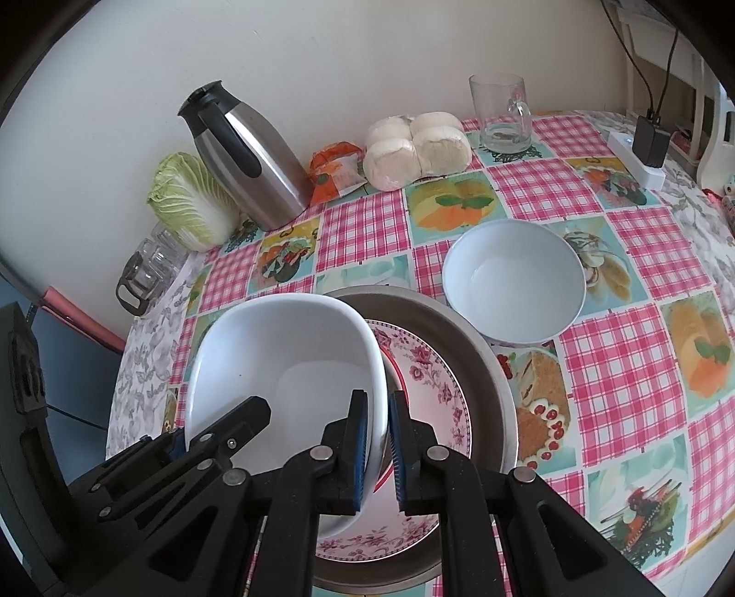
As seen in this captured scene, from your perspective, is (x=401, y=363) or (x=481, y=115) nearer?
(x=401, y=363)

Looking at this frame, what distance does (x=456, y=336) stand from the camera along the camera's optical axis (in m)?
0.183

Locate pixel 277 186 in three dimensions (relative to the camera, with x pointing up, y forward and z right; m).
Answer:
(0.213, 0.383, -0.147)

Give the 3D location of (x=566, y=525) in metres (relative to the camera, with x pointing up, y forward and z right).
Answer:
(-0.050, 0.043, 0.048)

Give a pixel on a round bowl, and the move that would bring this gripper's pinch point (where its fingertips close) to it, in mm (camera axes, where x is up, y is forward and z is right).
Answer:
[514,280], offset (73, 89, 120)

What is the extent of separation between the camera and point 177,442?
0.113 meters

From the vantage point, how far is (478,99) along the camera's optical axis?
0.919 ft

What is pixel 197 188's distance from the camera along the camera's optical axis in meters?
0.382

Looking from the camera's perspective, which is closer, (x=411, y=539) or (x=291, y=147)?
(x=411, y=539)

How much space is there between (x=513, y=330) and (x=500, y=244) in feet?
0.257

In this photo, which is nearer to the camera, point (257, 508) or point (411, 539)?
point (257, 508)

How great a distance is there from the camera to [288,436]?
158 mm

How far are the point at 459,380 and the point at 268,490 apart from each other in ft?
0.449

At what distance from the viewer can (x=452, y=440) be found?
16.7 centimetres

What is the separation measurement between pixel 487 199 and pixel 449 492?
0.326 metres

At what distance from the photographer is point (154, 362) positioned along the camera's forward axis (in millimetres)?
431

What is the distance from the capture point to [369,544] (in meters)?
0.147

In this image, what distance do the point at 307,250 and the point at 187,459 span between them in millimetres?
330
